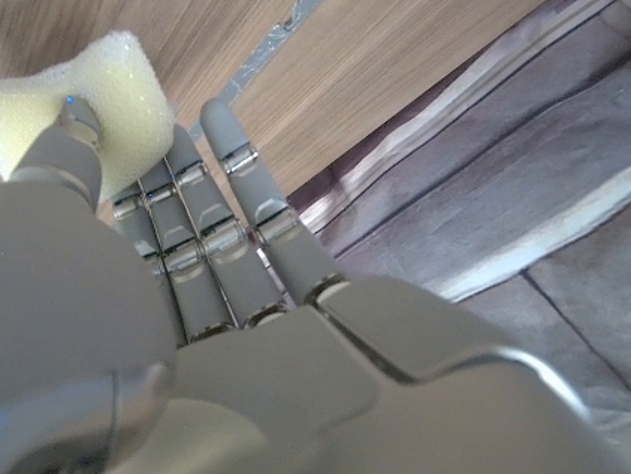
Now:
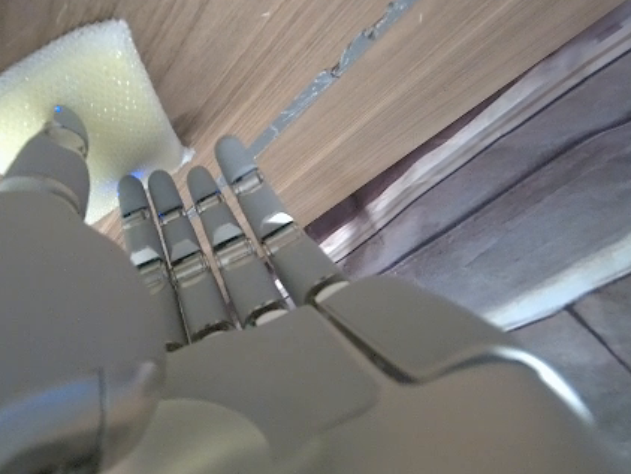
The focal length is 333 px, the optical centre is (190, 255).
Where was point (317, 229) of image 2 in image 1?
[297, 202]
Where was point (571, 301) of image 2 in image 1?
[526, 266]
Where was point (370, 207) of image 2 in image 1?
[344, 178]
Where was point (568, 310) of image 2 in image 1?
[523, 274]
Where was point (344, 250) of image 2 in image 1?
[321, 222]
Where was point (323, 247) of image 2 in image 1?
[304, 221]
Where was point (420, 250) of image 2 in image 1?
[391, 220]
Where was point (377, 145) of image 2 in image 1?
[347, 113]
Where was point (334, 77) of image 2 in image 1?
[288, 31]
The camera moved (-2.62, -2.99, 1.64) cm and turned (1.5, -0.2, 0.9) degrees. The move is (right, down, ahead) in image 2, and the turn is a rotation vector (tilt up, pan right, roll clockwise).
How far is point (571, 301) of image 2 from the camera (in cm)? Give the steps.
Same point in image 1: (526, 266)
Lens distortion: small
With the camera's turn undone = (526, 266) rotated by (-1.5, 0.2, -0.9) degrees = (529, 269)
Shift in x = 529 - 571 = -42 px
Pixels from centre = 529 - 190 = 339 px
Depth = (focal length × move right - pixels from centre × move ahead) / shift = (333 × (-2.62) - 339 × 1.64) / (-42) = (-872.46 - 555.96) / (-42) = -1428.42 / (-42) = 34.0 cm
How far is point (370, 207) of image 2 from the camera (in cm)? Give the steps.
Same point in image 1: (344, 178)
Lens distortion: small, but non-square pixels can throw off triangulation
Depth by eye ≈ 44.6 cm
